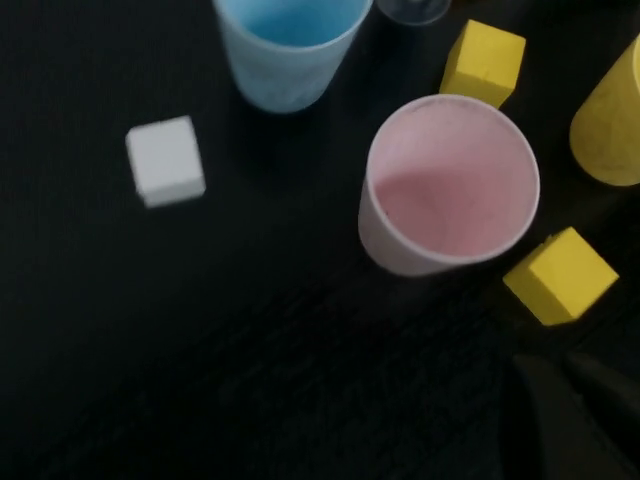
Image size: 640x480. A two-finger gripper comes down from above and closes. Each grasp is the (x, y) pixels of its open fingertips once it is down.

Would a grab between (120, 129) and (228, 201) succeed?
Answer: Yes

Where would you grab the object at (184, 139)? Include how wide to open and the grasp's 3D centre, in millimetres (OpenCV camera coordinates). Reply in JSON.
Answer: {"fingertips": [[138, 121], [203, 220]], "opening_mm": 76, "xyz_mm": [-91, -46, 367]}

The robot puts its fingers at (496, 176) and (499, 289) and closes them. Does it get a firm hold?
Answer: No

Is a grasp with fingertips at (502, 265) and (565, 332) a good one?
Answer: No

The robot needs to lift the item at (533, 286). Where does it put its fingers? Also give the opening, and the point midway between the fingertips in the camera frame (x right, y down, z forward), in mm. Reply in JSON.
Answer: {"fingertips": [[542, 228], [563, 340]], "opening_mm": 69, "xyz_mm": [138, 22, 366]}

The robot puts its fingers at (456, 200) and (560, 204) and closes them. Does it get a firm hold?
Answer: Yes

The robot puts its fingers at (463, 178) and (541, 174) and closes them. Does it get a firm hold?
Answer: Yes

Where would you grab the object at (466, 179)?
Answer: [[347, 209], [521, 243]]

